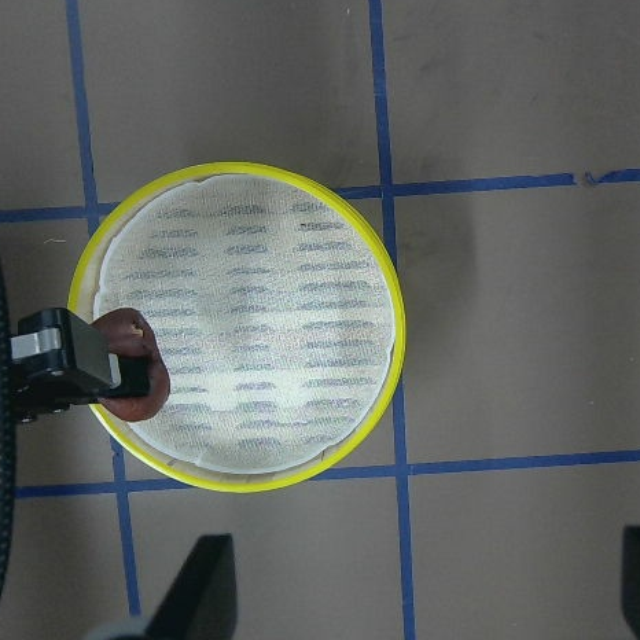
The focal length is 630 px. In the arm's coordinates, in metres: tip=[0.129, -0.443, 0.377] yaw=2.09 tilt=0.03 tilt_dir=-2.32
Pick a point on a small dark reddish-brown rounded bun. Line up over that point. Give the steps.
Small dark reddish-brown rounded bun: at (128, 331)
Spot straight below the gripper: (399, 370)
Gap right in the picture ~ -0.154 m
Gap up in the picture ~ 0.037 m
Picture right, in the arm's axes = (cos(yaw), sin(yaw)) = (cos(2.09), sin(2.09)) = (-0.496, 0.868)
Picture up, in the arm's axes = (-sin(yaw), cos(yaw)) = (-0.868, -0.496)
Move = gap right * picture right + gap up * picture up = -0.154 * (-0.496, 0.868) + 0.037 * (-0.868, -0.496) = (0.044, -0.152) m
New position = tip + move = (0.129, -0.443) + (0.044, -0.152) = (0.173, -0.595) m
Length of the move = sqrt(0.044**2 + (-0.152)**2) = 0.158 m
Lined up to begin with (within 0.02 m)? 0.158 >= 0.02, so no
